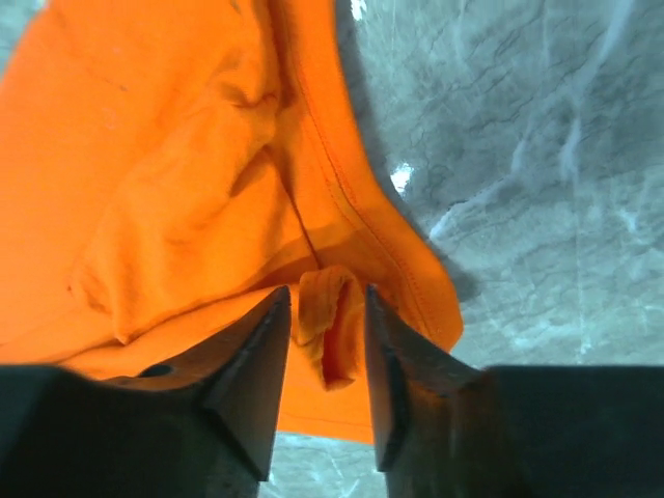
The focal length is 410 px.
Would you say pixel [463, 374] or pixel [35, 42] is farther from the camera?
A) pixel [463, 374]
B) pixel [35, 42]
B
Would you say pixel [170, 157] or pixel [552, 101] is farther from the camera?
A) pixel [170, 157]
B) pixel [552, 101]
A
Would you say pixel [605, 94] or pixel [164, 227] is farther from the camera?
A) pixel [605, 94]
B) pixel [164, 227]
B
